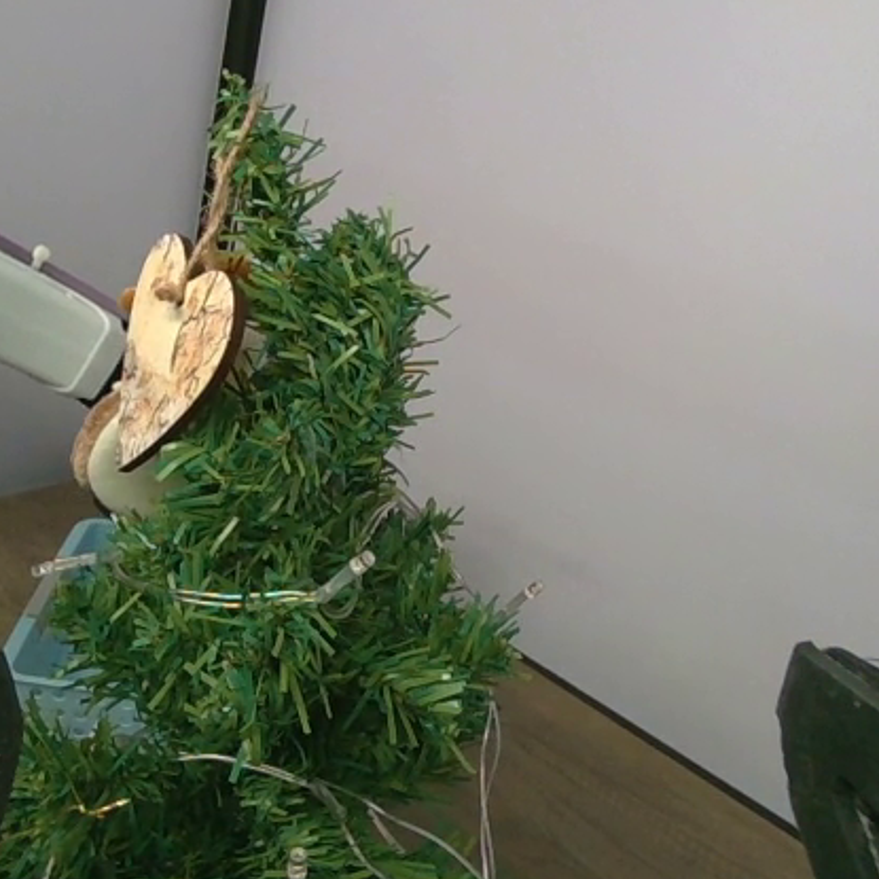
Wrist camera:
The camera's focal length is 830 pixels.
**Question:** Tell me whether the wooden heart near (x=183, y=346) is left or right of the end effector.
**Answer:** Left.

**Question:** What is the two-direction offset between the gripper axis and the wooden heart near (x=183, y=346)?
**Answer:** Left 67mm / down 23mm.

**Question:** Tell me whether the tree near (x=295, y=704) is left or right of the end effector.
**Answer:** Left.

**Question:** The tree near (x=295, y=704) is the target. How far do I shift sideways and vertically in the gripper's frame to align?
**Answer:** Left 27mm / down 98mm.

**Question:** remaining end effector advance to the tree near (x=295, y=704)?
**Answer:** 95mm.

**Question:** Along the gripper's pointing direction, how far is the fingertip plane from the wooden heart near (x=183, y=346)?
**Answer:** 169mm.

